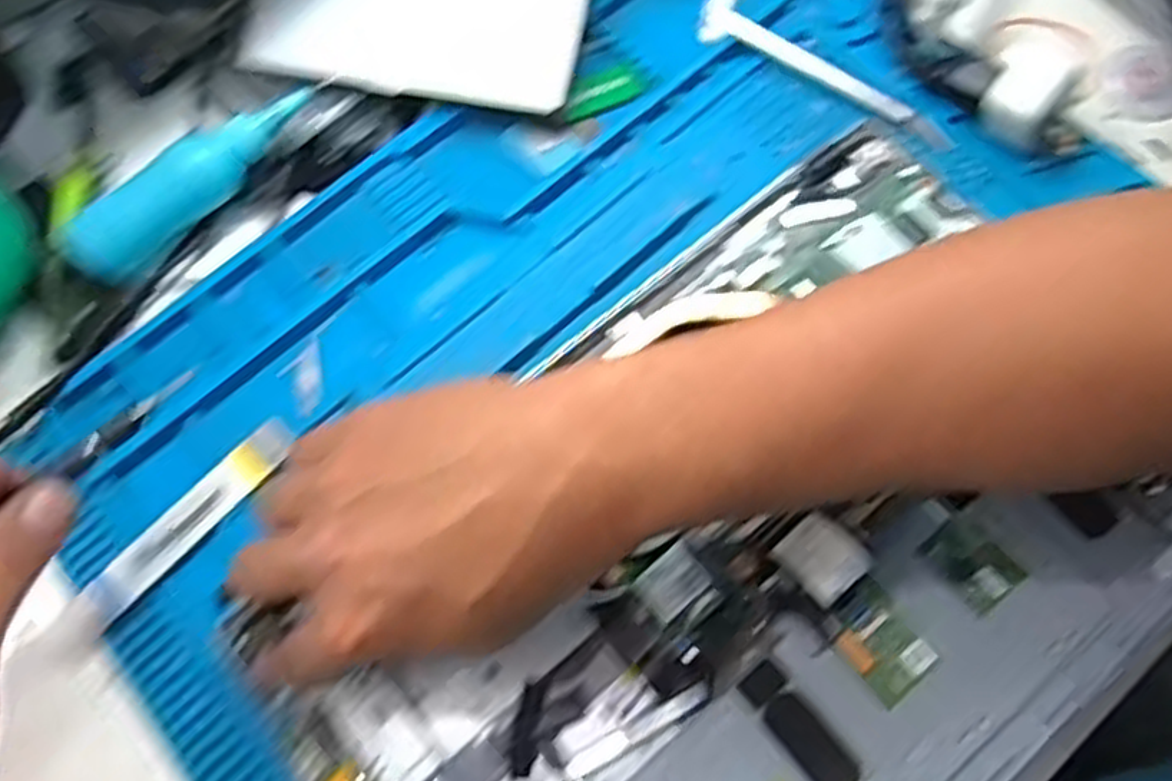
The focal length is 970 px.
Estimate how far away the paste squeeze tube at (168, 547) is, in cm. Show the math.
Endpoints: (57, 645), (288, 428)
True size ≈ 13.4 cm
Size in the image = √((288 − 57)² + (645 − 428)²) = 317 px
Distance from the camera = focal length × true size / size in the image = 970 × 13.4 / 317 = 41.0 cm
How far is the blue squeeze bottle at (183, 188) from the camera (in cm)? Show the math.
Endpoints: (81, 274), (304, 88)
True size ≈ 13.9 cm
Size in the image = √((304 − 81)² + (274 − 88)²) = 290 px
Distance from the camera = focal length × true size / size in the image = 970 × 13.9 / 290 = 46.5 cm
